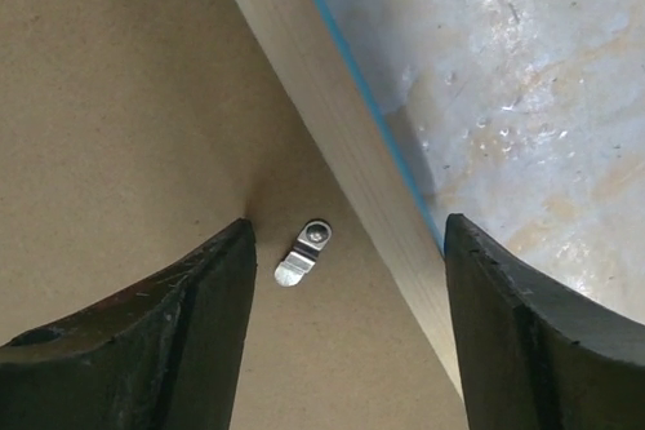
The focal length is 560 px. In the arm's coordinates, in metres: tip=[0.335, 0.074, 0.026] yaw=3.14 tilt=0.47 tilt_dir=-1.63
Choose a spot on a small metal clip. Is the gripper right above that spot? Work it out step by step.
Small metal clip: at (314, 238)
Where the gripper would land: (346, 214)
Offset right in the picture ≈ -0.009 m
Offset up in the picture ≈ -0.007 m
Picture right, in the arm's axes = (cos(yaw), sin(yaw)) = (cos(3.14), sin(3.14)) = (-1.000, 0.002)
Picture up, in the arm's axes = (-sin(yaw), cos(yaw)) = (-0.002, -1.000)
Move = offset right × picture right + offset up × picture up = -0.009 × (-1.000, 0.002) + (-0.007) × (-0.002, -1.000) = (0.009, 0.007) m
New position = tip + move = (0.335, 0.074) + (0.009, 0.007) = (0.344, 0.081) m
Distance to move = √(0.009² + 0.007²) = 0.011 m
Lined up (within 0.02 m)? 0.011 < 0.02, so yes
